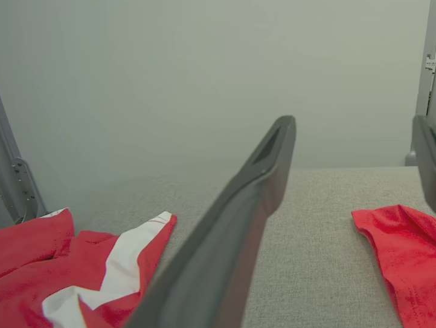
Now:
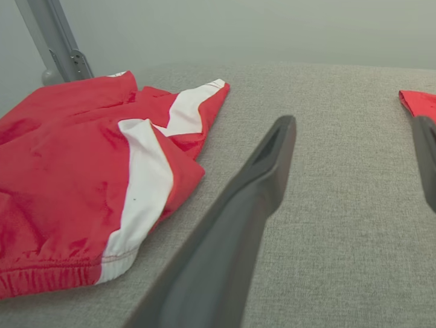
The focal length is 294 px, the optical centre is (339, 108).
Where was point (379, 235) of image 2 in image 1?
out of view
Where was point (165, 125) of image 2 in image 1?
[98, 286]
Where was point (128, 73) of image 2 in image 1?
[66, 211]
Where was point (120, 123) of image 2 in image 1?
[45, 302]
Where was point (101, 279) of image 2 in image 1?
out of view
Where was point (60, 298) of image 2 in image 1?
out of view
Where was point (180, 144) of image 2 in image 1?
[112, 314]
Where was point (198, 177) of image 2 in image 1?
out of view
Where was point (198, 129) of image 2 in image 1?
[136, 286]
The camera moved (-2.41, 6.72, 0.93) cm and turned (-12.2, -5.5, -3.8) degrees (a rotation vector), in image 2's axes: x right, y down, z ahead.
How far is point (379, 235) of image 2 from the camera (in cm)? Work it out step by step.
In image 1: out of view, so can't triangulate
Depth by eye ≈ 20.8 cm
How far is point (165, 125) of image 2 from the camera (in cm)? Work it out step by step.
In image 1: (98, 286)
Lens distortion: too large to triangulate
Depth by eye ≈ 28.3 cm
